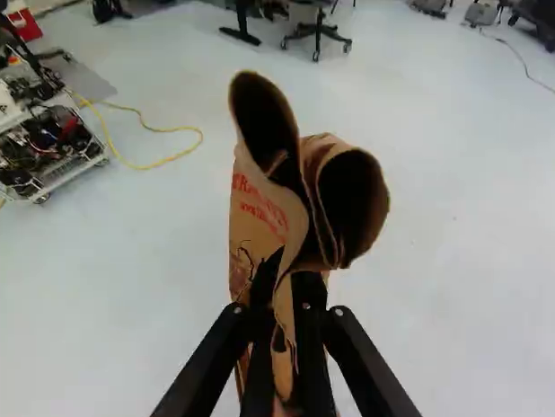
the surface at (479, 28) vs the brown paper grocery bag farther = surface at (479, 28)
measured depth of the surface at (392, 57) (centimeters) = 202
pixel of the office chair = (320, 31)
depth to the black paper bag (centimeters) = Not in the image.
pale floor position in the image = (459, 283)
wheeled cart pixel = (60, 148)
